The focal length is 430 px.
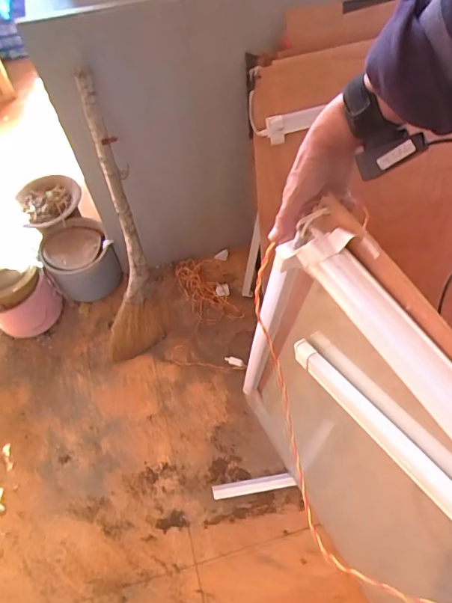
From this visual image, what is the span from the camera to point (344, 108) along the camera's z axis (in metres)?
0.439

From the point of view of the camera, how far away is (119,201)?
3.173ft

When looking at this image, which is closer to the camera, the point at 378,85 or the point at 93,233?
the point at 378,85

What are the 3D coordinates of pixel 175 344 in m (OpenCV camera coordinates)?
(-0.151, 0.129, 1.278)

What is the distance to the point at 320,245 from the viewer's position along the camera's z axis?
487 mm

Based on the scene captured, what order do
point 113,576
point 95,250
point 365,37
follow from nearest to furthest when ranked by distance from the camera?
1. point 365,37
2. point 113,576
3. point 95,250

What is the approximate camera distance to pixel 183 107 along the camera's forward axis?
1061mm

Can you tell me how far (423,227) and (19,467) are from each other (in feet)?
3.932

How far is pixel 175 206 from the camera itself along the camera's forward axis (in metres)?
1.321

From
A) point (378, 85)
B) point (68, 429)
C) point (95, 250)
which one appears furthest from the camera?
point (95, 250)

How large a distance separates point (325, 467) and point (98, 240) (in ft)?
2.975

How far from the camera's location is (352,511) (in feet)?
3.425

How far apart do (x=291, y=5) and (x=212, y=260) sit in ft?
2.298

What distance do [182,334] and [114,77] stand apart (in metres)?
0.697

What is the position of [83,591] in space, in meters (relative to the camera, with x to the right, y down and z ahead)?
(-0.331, 0.674, 0.994)

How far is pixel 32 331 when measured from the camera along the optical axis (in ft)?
4.235

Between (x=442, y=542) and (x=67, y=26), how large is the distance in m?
1.015

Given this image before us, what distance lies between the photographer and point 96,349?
1.229 meters

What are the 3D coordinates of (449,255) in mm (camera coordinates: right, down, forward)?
(563, -116, 1079)

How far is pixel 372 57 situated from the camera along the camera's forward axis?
387 millimetres

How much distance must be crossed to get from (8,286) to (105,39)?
638mm

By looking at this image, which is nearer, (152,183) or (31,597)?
(31,597)

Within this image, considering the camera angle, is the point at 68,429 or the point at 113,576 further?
the point at 68,429
